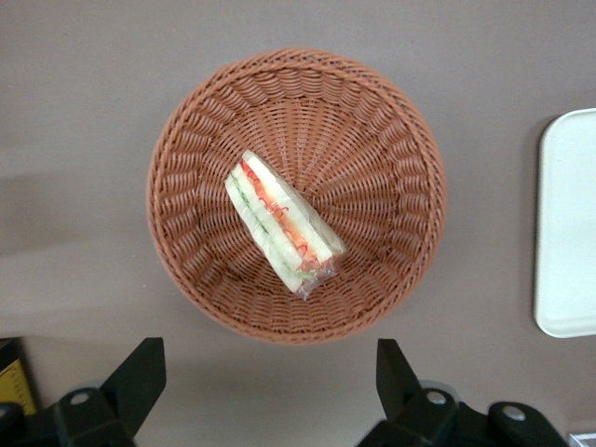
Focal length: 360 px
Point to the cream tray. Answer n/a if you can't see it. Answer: x=566, y=233
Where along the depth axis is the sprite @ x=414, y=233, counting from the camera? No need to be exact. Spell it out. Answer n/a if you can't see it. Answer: n/a
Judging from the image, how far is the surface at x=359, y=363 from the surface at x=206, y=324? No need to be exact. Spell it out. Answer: Twenty centimetres
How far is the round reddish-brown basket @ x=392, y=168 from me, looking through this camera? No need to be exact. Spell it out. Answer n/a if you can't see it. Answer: Thirty-nine centimetres
